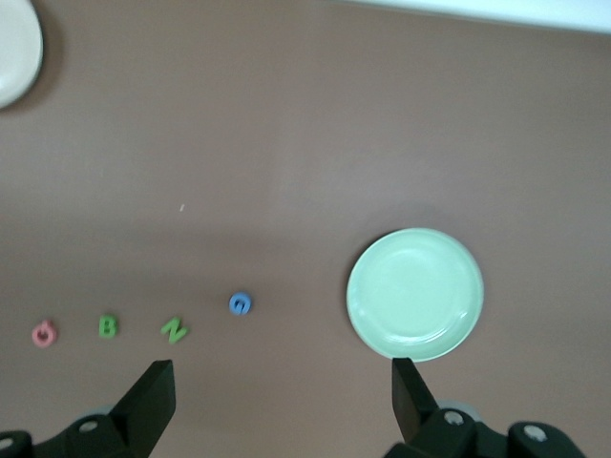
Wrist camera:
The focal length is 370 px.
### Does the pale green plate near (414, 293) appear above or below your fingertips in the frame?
In the frame, the pale green plate near (414, 293) is above the fingertips.

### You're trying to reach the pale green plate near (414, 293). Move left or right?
Easy: right.

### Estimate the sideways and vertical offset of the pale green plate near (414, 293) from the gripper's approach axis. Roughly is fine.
It's 0.18m to the right and 0.08m down in the gripper's frame.

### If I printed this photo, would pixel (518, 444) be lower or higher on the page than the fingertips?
Pixel (518, 444) is lower in the photo.

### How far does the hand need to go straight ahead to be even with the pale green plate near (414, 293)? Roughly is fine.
About 0.39m.

